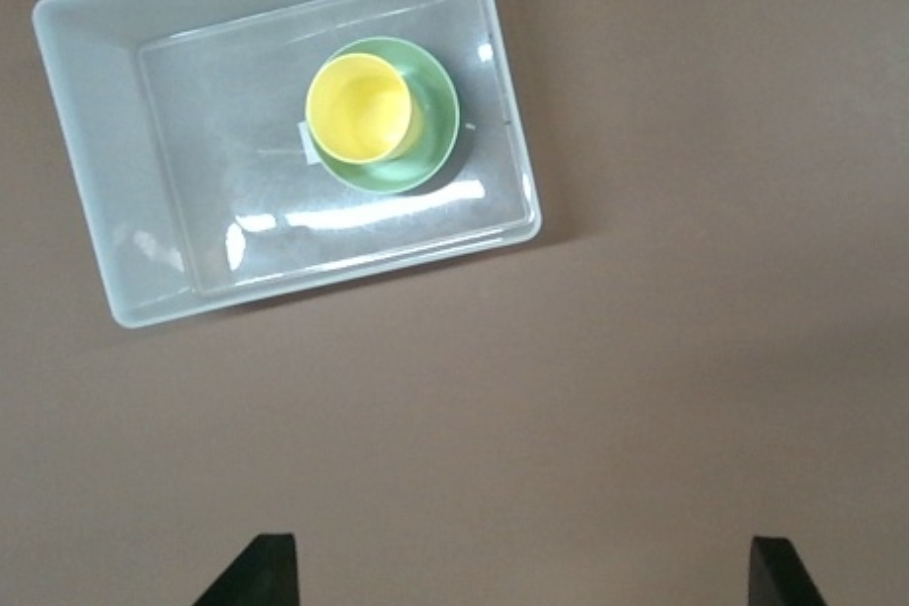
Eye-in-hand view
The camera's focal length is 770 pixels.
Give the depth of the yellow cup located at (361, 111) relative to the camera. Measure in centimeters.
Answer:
~56.1 centimeters
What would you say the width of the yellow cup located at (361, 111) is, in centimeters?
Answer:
~7.6 centimeters
